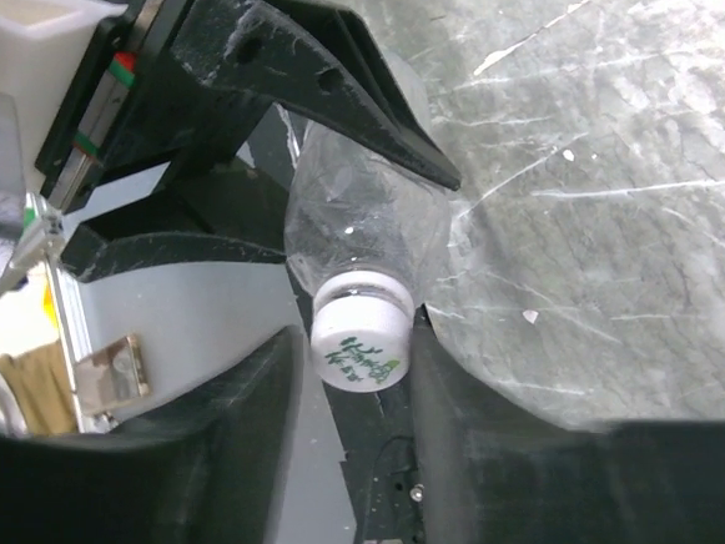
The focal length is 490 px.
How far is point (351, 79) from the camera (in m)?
0.15
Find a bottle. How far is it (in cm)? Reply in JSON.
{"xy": [367, 222], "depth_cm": 15.7}
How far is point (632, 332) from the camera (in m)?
0.29
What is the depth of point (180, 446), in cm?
6.1
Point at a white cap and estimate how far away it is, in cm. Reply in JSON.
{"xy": [361, 331], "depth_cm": 13.1}
